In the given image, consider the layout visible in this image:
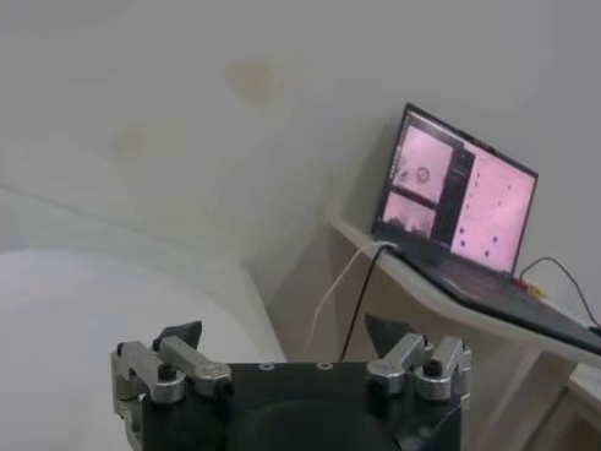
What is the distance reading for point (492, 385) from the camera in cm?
100.5

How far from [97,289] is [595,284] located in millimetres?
1195

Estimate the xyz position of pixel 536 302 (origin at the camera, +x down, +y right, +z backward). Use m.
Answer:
(0.140, 0.428, -0.765)

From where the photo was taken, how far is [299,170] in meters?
0.771

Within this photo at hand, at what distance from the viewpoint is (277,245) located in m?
0.796

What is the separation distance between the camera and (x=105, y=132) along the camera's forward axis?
0.643 metres

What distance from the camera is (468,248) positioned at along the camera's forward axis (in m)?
0.808

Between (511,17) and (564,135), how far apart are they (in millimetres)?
292

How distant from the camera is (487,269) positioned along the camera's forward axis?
826 millimetres

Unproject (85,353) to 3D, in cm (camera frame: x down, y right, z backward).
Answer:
(11.5, -19.4, -34.5)

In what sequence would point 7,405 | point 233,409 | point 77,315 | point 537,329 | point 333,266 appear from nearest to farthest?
1. point 233,409
2. point 7,405
3. point 77,315
4. point 537,329
5. point 333,266

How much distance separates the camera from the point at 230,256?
2.523 feet

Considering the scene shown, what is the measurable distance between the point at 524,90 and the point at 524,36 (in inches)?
4.07

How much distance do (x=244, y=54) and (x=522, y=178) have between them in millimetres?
620

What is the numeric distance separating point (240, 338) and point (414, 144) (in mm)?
493

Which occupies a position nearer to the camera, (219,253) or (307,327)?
(219,253)

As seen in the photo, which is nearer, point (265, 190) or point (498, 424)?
point (265, 190)

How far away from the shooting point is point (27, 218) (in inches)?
21.52

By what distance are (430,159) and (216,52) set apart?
433 mm

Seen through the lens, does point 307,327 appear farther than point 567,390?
No

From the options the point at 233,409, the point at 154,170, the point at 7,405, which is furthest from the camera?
the point at 154,170

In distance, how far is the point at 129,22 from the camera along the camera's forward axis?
24.29 inches

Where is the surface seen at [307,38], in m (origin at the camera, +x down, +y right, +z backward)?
(-0.325, 0.011, -0.711)
